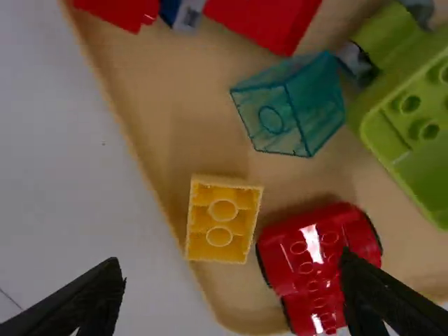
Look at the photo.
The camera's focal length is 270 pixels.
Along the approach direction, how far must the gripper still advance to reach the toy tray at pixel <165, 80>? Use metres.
0.058 m.
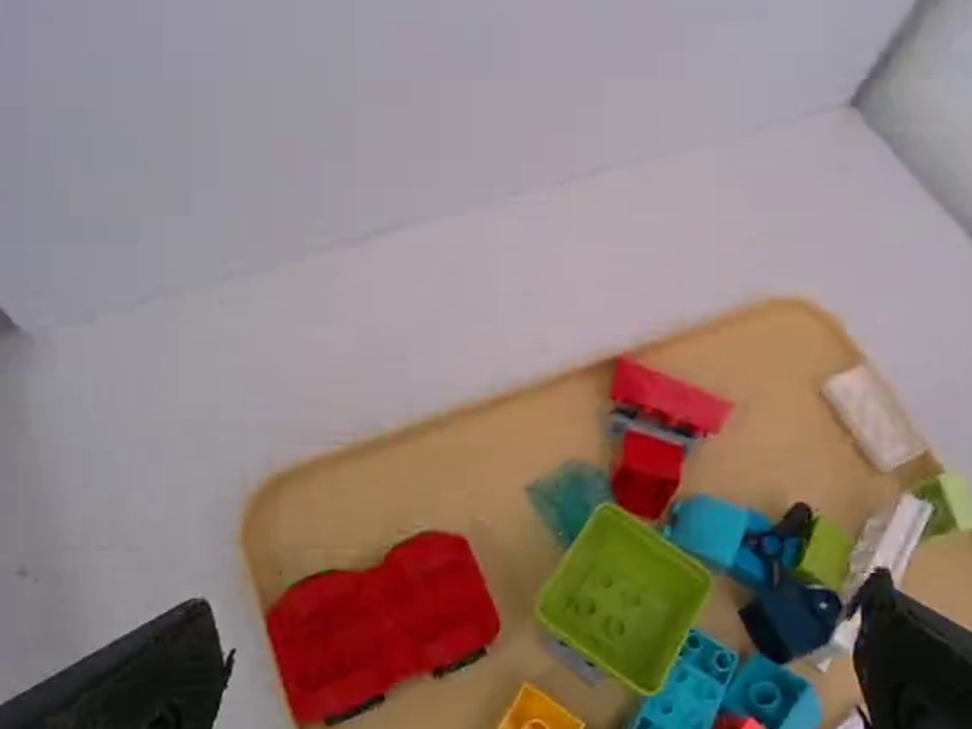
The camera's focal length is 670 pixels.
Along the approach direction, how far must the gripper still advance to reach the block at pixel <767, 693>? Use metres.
0.148 m.
